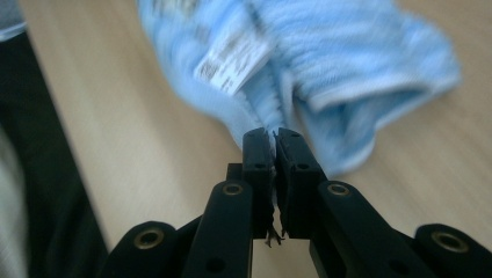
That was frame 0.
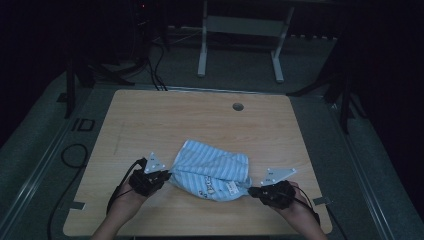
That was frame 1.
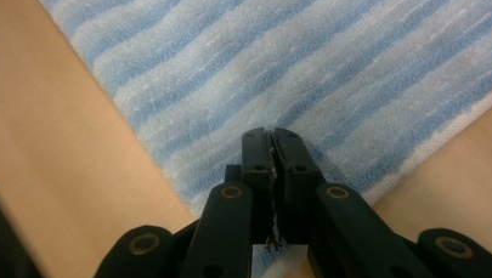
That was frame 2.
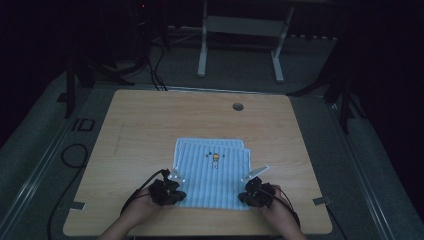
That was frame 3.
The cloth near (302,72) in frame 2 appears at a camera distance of 5 inches.
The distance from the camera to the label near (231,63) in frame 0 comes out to 5 inches.
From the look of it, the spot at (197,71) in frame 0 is 6 inches from the camera.
